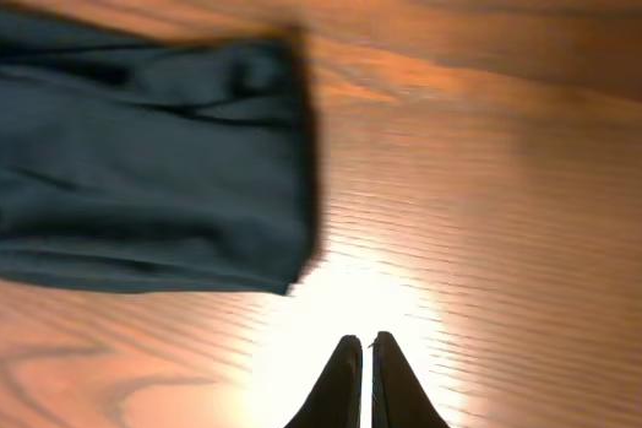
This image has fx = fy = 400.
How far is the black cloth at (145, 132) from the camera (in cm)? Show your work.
Physical span: about 14.9 cm
Opposite edges: (145, 291), (146, 41)
Span in the image = sqrt((146 - 145)^2 + (291 - 41)^2) = 250 px
Distance from the camera = focal length * physical span / span in the image = 400 * 14.9 / 250 = 23.8 cm
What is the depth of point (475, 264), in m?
0.204
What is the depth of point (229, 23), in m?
0.214
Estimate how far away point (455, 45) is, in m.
0.191
